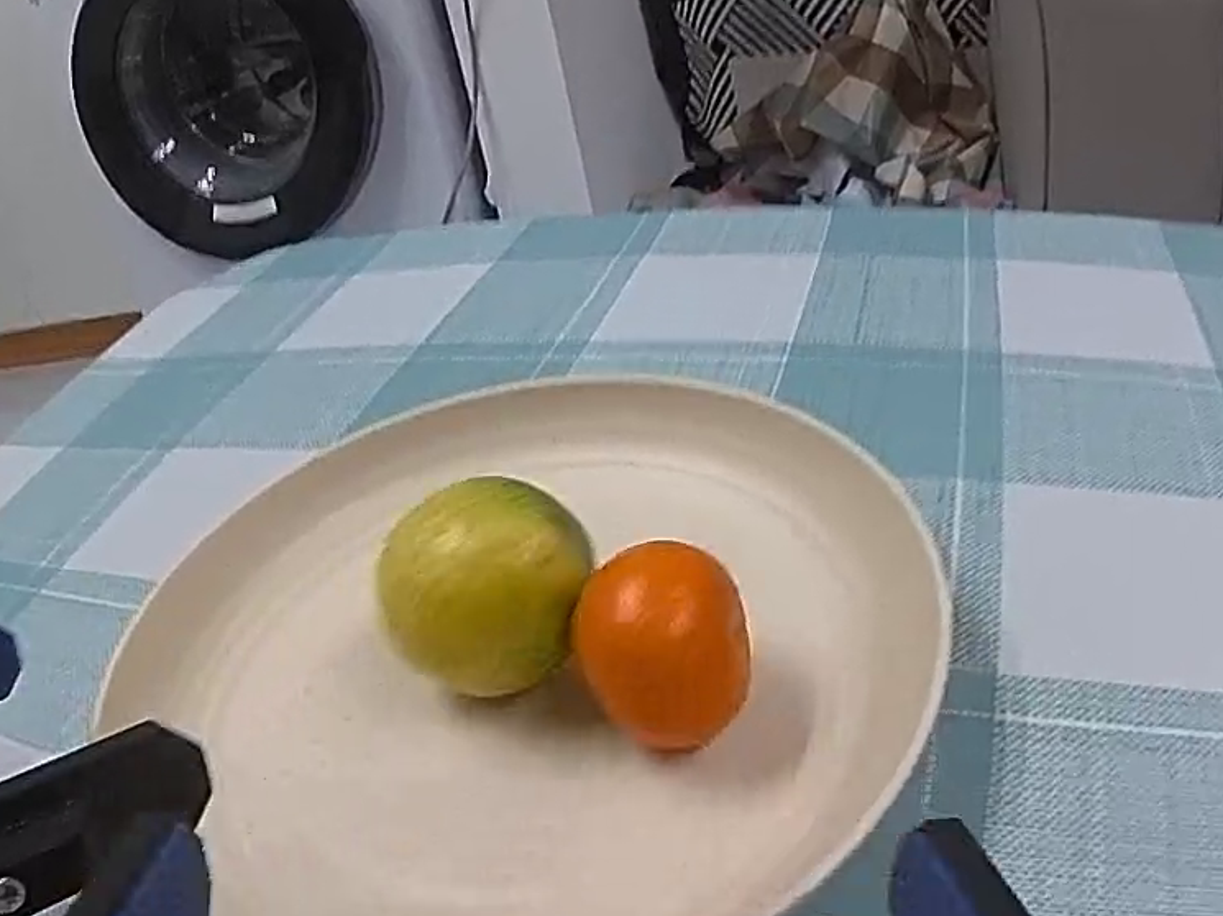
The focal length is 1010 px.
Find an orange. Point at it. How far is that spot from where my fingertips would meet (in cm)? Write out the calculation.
Where the fingertips would meet: pixel (561, 857), depth: about 12.9 cm
Orange: pixel (662, 629), depth: about 18.6 cm
Ahead = object depth - fingertip depth = 18.6 - 12.9 = 5.7 cm
Right of the fingertips: about 1.9 cm
Down from the fingertips: about -2.7 cm
Distance = sqrt(ahead^2 + right^2 + down^2) = sqrt(5.7^2 + 1.9^2 + (-2.7)^2) = 6.6 cm
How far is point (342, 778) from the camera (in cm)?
22.3
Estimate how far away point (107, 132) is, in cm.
116.8
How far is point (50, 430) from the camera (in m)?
0.422
